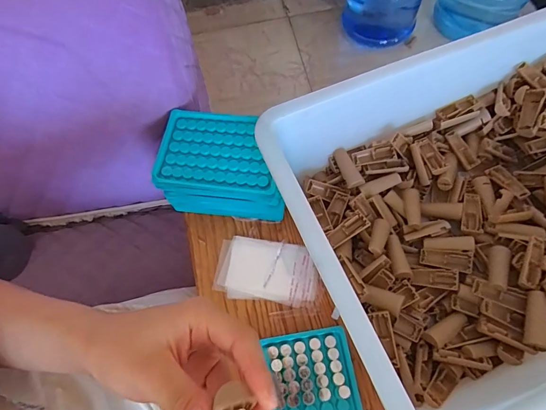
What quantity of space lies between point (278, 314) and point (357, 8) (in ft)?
3.465

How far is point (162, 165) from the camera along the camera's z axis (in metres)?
0.411

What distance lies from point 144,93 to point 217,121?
3.35 inches

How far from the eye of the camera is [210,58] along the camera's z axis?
4.070ft

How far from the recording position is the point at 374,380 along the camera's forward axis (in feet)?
0.925

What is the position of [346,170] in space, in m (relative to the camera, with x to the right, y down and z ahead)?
(0.083, -0.039, 0.432)

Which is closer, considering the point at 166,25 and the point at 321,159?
the point at 166,25

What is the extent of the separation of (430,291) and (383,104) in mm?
204

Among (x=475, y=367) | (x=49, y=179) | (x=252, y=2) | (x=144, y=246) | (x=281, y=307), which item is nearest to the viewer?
(x=475, y=367)

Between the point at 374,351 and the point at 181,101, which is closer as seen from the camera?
the point at 374,351

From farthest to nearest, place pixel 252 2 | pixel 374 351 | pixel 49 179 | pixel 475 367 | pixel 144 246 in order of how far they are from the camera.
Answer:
pixel 252 2 > pixel 144 246 > pixel 49 179 > pixel 475 367 > pixel 374 351

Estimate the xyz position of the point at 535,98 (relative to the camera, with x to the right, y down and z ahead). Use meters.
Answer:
(0.294, -0.119, 0.425)

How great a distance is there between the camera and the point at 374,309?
0.364 metres

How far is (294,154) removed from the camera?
41.3 cm

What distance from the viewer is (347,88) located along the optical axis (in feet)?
1.241

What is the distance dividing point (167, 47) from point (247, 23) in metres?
1.049

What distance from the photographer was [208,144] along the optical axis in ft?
1.373

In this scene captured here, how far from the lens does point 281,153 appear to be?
0.354 meters

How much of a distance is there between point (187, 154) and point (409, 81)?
25.0 centimetres

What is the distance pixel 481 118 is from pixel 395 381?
1.073ft

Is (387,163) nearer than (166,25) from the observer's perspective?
No

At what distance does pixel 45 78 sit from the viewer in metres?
0.385

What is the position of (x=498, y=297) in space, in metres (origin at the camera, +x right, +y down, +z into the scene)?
(0.217, 0.089, 0.366)
